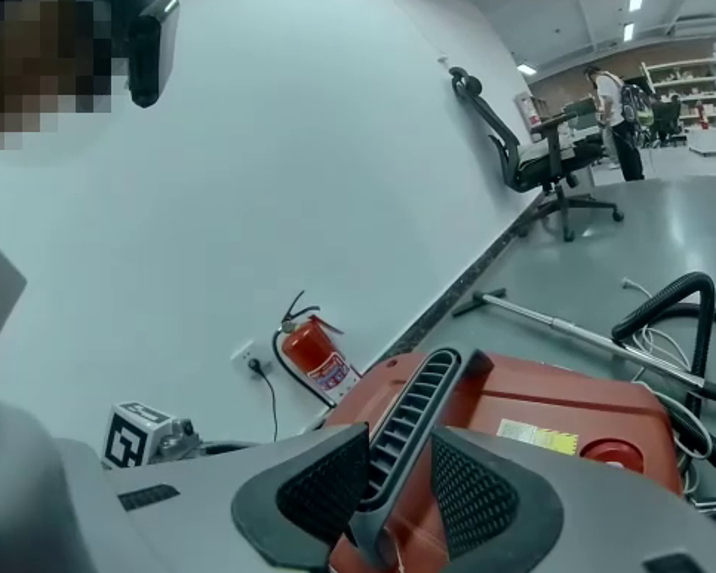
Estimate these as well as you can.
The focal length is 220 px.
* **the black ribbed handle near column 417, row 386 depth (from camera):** 11.4 cm.
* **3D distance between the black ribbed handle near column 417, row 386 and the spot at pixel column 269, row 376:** 67.0 cm.
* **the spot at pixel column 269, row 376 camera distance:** 66.2 cm.
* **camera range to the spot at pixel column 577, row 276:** 65.2 cm.
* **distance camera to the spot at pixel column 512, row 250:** 116.2 cm.
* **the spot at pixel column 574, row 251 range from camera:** 78.5 cm.
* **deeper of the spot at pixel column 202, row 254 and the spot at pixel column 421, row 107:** The spot at pixel column 421, row 107.
